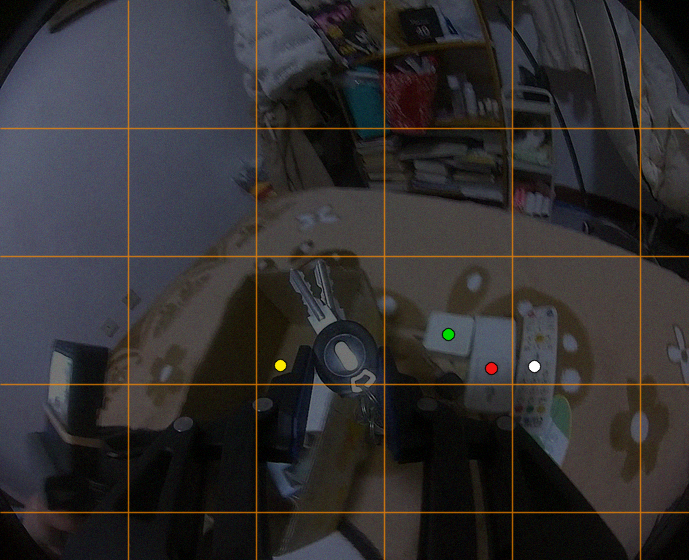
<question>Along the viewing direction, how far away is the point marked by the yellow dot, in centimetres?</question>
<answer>Around 31.8 centimetres.</answer>
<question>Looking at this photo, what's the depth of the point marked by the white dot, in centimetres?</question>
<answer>Around 20.1 centimetres.</answer>
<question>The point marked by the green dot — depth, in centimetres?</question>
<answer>Around 26.0 centimetres.</answer>
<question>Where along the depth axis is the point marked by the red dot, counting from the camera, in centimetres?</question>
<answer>Around 22.2 centimetres.</answer>
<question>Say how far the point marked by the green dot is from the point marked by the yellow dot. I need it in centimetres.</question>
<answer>Around 20.3 centimetres.</answer>
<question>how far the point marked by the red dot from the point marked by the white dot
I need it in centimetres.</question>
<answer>Around 4.7 centimetres.</answer>
